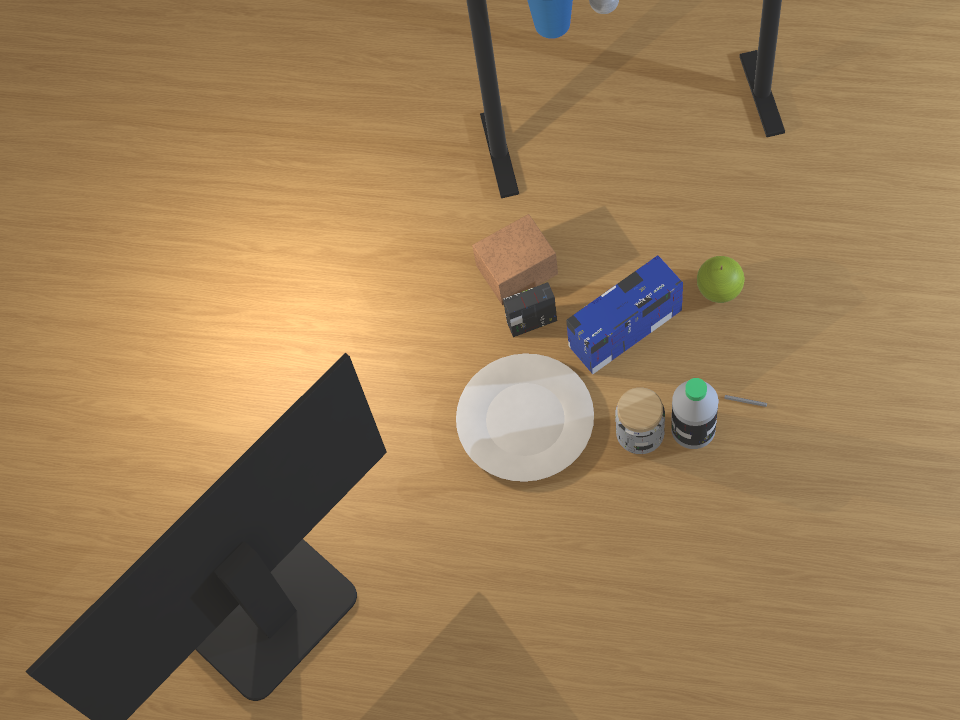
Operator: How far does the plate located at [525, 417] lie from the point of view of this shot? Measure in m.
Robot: 2.50
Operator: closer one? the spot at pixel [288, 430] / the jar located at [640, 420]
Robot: spot at pixel [288, 430]
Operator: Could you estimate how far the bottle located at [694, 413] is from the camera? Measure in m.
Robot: 2.36
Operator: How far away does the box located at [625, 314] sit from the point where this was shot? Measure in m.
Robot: 2.45
